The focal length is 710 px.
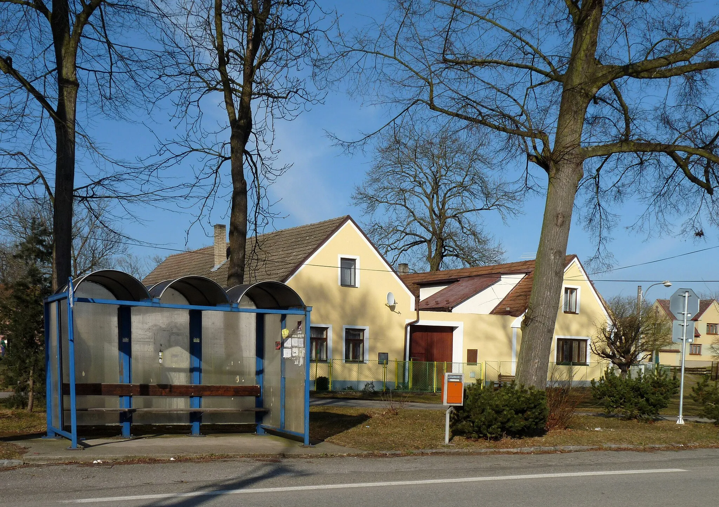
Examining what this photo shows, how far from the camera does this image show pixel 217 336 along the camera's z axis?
13867mm

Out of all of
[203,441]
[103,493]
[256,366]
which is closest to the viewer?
[103,493]

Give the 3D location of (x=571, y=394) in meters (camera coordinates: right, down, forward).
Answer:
(4.45, 2.96, 14.91)

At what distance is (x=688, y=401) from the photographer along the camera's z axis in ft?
94.0

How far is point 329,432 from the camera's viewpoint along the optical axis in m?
13.7

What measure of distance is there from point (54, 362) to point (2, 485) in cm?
368

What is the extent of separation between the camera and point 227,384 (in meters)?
13.7

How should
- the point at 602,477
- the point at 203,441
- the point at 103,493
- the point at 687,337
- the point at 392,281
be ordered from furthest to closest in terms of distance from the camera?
the point at 392,281, the point at 687,337, the point at 203,441, the point at 602,477, the point at 103,493

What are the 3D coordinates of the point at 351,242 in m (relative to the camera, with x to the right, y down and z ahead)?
(-0.36, -0.48, 32.28)

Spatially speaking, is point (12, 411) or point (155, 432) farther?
point (12, 411)

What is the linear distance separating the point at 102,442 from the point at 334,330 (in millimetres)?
20208

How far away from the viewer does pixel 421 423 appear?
15.2m

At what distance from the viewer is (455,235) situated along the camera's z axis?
4866 cm

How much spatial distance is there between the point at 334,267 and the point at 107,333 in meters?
19.5

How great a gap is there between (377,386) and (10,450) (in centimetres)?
2283

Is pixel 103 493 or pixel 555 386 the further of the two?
pixel 555 386

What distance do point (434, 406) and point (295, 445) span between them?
11.5 meters

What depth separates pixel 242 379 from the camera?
45.4 ft

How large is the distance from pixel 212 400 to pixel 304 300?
16610mm

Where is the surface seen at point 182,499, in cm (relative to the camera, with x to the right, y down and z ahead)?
(-182, 254, 733)

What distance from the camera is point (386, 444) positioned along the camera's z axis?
12.2 m

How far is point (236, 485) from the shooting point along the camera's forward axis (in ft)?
26.9
